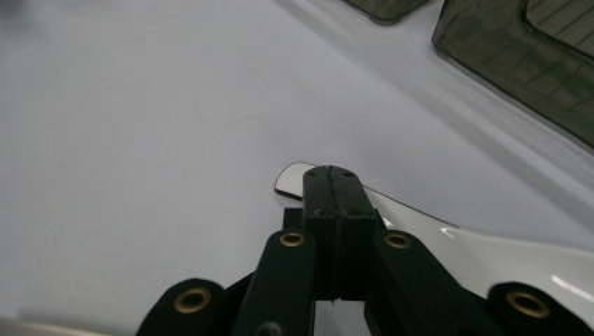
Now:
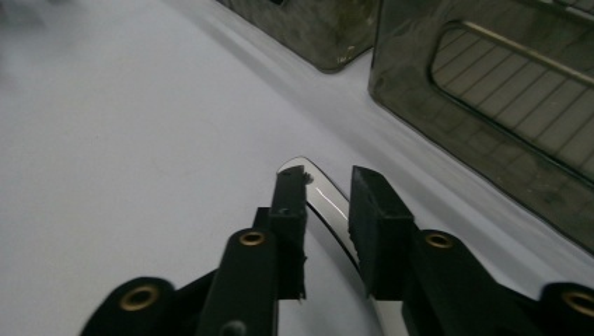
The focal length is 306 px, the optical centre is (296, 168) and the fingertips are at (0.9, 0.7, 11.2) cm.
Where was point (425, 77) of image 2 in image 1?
[516, 14]
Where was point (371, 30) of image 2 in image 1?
out of view
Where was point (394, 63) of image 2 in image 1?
[475, 2]
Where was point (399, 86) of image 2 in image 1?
[478, 29]
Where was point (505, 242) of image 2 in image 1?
out of view
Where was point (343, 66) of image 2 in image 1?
[402, 17]
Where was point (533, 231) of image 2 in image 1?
out of view
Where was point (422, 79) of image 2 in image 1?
[510, 17]
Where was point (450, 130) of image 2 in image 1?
[531, 81]
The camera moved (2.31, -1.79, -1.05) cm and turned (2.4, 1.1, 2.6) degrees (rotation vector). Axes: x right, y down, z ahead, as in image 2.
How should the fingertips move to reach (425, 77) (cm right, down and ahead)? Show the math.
Match in image 1: (516, 14)
Lens distortion: small
Corrected for the turn = (516, 14) rotated by (-2.4, -1.1, -2.6) degrees = (496, 22)
Disparity in x = 496 - 425 = 71 px
Pixels from centre = 496 - 296 = 200 px
Depth = (focal length * move right - pixels from centre * move ahead) / disparity = (306 * 2.31 - 200 * (-1.05)) / 71 = (706.86 - (-210)) / 71 = 916.86 / 71 = 12.9 cm
Right of the camera = (x - centre x) * depth / focal length = (425 - 296) * 12.9 / 306 = 5.4 cm
Down from the camera = (y - centre y) * depth / focal length = (77 - 168) * 12.9 / 306 = -3.8 cm
Offset = (right, down, depth) - fingertips = (5.4, -3.8, 12.9) - (0.9, 0.7, 11.2) = (4.5, -4.5, 1.7) cm
Would the fingertips close on that exact spot? no
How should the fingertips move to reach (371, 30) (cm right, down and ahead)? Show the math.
Match in image 1: out of view, so can't triangulate
Depth by eye ~ 18.1 cm
Right of the camera = (x - centre x) * depth / focal length = (371 - 296) * 18.1 / 306 = 4.4 cm
Down from the camera = (y - centre y) * depth / focal length = (30 - 168) * 18.1 / 306 = -8.2 cm
Offset = (right, down, depth) - fingertips = (4.4, -8.2, 18.1) - (0.9, 0.7, 11.2) = (3.5, -8.9, 6.9) cm
Would the fingertips close on that exact spot? no
